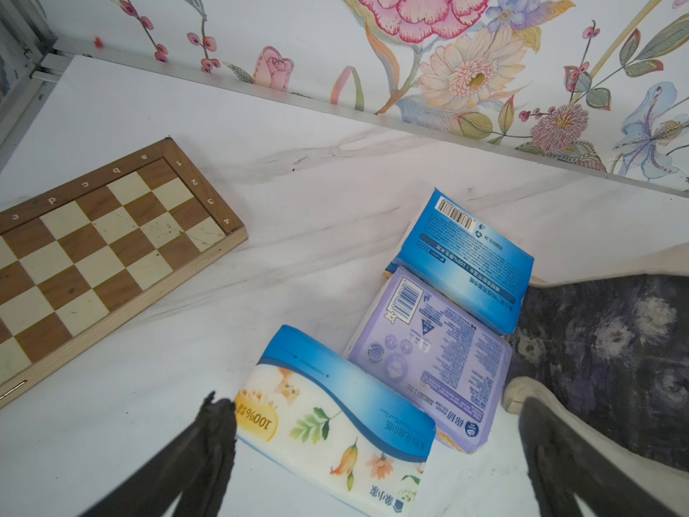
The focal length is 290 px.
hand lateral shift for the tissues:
3 centimetres to the left
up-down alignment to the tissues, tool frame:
9 centimetres down
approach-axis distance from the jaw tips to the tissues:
6 centimetres
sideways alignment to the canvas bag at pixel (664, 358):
21 centimetres to the right
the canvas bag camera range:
21 centimetres
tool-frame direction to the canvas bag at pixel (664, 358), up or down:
down
